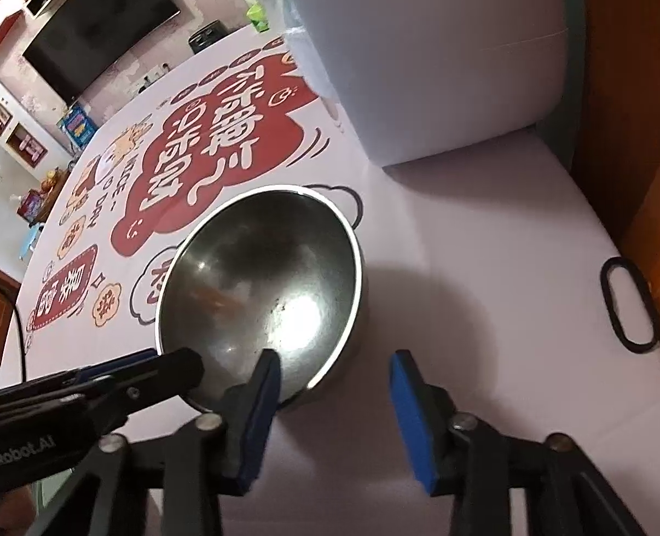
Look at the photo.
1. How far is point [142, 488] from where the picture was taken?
That's 0.061 metres.
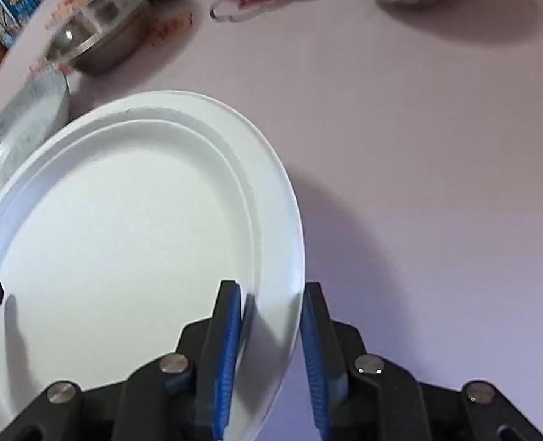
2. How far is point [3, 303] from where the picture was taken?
That's 0.190 metres.
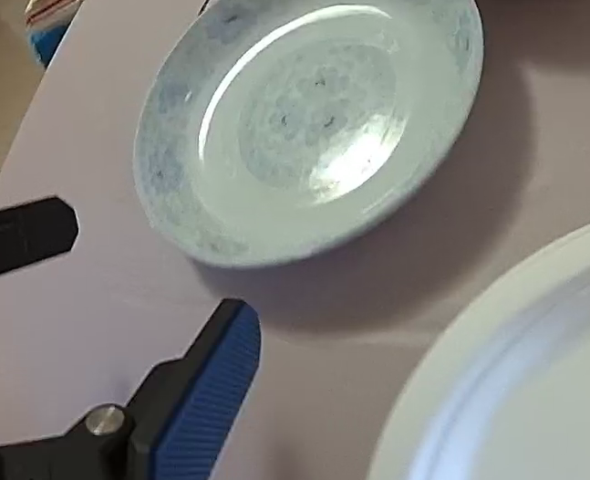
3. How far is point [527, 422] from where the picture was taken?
That's 0.173 metres.
